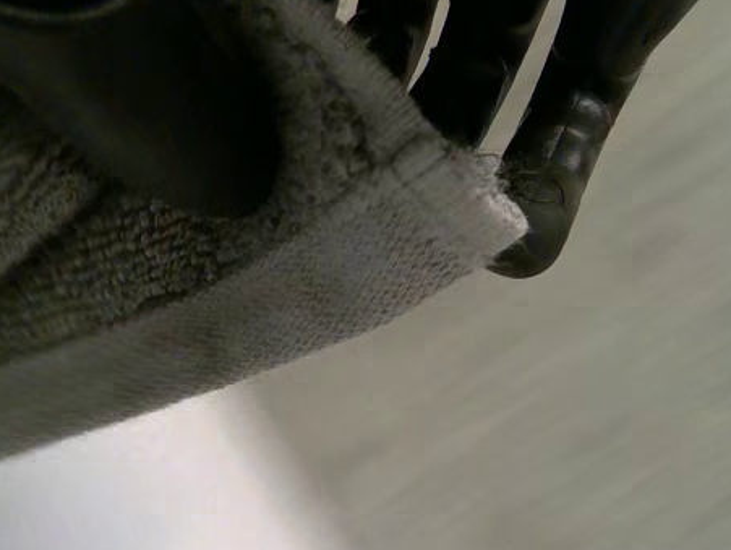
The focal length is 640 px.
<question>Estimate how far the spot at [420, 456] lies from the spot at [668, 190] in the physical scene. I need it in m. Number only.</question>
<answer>0.310</answer>
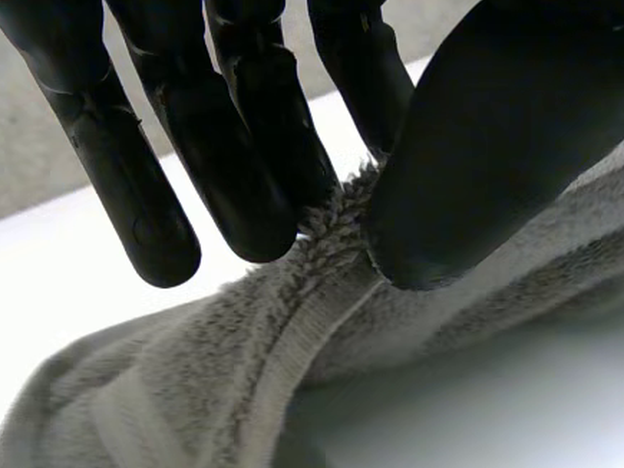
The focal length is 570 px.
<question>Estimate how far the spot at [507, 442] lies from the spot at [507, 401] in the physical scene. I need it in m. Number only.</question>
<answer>0.021</answer>
